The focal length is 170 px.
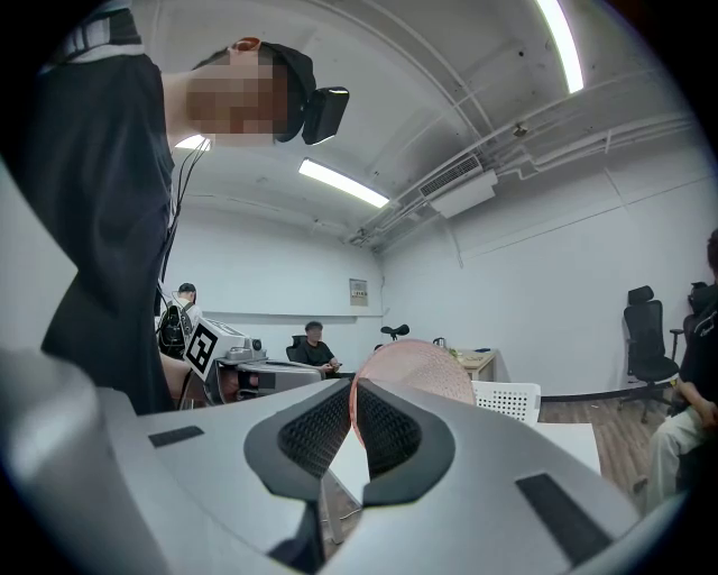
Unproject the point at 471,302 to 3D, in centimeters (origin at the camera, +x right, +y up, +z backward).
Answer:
(178.2, -16.3, -231.4)

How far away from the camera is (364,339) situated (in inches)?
131.62

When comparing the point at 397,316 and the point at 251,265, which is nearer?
the point at 251,265

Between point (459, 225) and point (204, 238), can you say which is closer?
point (204, 238)

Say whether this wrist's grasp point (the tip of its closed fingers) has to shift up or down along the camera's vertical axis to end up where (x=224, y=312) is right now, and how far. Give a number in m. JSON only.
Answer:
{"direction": "down", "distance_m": 0.233}

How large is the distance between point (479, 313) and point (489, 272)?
0.639 meters

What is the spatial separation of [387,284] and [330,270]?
1345 mm

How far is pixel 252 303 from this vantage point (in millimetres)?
2248

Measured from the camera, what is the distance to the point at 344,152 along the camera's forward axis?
73.37 inches

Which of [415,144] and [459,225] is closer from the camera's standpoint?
[415,144]

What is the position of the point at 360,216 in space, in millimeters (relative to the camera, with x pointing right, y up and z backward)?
(83, 1450, -3063)

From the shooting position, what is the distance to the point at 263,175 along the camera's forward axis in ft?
6.287

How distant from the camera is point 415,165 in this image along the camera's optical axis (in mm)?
2113

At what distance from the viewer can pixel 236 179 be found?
6.023ft

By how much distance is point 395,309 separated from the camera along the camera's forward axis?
349.7 centimetres

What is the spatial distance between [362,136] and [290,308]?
2622 millimetres

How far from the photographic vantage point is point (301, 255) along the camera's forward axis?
2.835 meters

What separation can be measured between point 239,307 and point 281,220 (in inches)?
62.88

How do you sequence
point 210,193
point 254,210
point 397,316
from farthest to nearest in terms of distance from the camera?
point 397,316 → point 254,210 → point 210,193

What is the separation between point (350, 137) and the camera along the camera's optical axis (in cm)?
166.1

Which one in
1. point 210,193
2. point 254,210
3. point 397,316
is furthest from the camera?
point 397,316

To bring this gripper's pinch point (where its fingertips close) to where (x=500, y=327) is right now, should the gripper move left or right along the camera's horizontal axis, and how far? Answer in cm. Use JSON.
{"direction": "right", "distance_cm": 205.2}

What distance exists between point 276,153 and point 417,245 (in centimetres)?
278.1

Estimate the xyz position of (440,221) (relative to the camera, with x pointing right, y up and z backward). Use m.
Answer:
(1.545, 1.294, -2.792)

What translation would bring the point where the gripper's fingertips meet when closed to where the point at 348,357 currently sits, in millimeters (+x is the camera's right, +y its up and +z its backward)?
(-143, -1182, -2956)

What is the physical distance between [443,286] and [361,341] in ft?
6.103

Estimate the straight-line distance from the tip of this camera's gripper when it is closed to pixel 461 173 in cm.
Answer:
257.1
